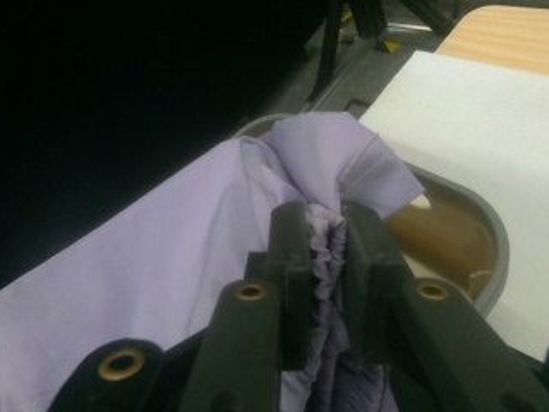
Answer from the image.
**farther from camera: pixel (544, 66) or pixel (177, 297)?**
pixel (544, 66)

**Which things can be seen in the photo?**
Gripper jaws, purple cloth, grey-rimmed tub, white sheet, wooden surface

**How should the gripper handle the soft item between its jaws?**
Keep a firm pinch on the bunched fabric and move slowly so it doesn't slip or snag.

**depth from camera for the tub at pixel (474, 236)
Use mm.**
190

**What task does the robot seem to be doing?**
Moving a cloth near a tub

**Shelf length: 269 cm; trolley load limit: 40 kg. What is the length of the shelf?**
269 cm

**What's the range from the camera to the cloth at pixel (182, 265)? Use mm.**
152

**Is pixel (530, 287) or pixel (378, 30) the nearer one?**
pixel (530, 287)

